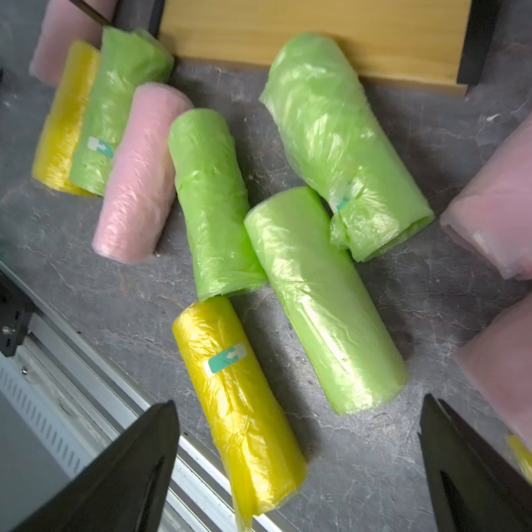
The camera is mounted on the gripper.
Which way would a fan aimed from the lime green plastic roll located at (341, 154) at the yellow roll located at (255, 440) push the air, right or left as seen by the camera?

left

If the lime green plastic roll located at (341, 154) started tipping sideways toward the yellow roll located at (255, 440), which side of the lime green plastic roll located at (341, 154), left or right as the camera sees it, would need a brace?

left

